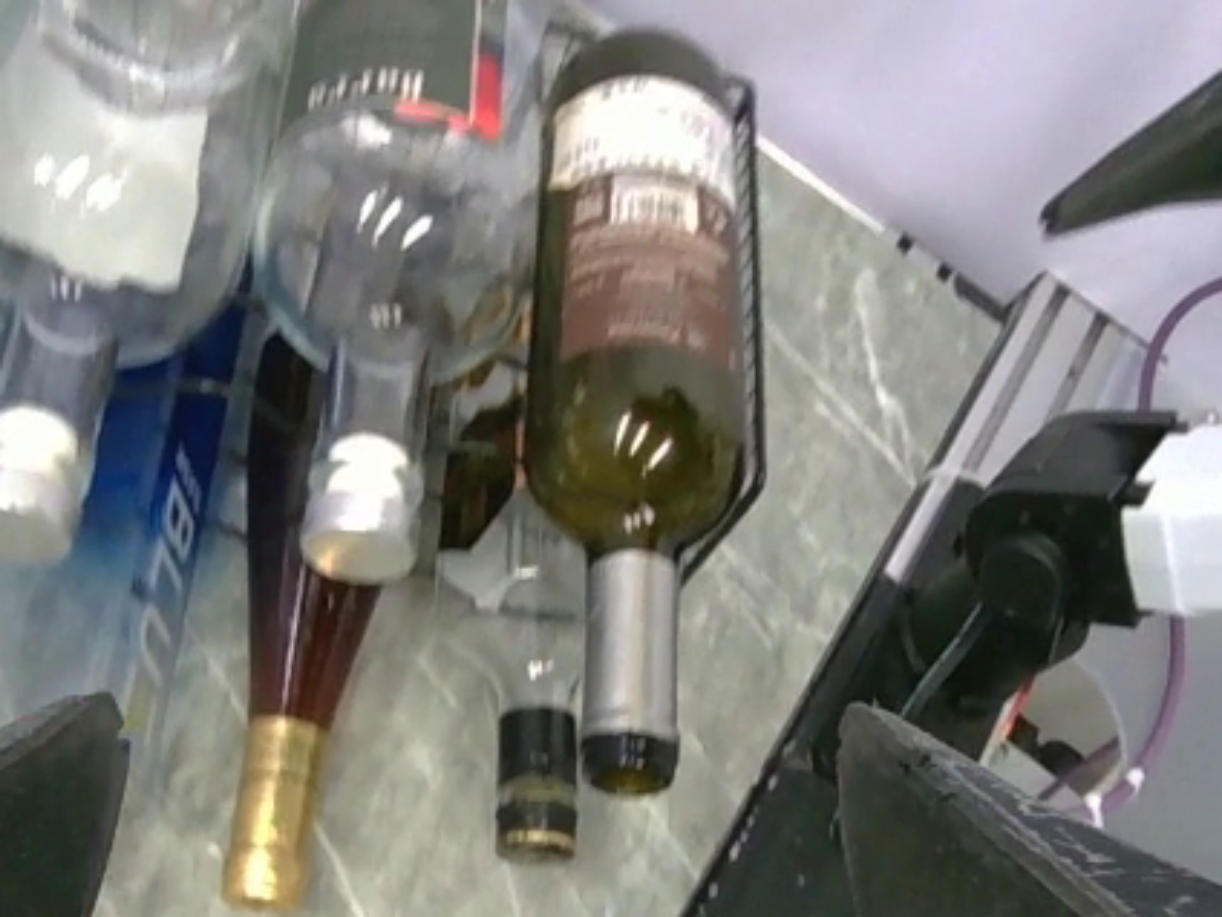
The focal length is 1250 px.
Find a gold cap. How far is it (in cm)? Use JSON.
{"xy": [289, 742], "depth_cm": 43.4}
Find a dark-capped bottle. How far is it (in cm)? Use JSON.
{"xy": [635, 309], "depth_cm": 39.5}
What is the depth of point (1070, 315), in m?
0.754
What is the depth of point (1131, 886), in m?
0.090
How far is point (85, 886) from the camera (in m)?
0.138
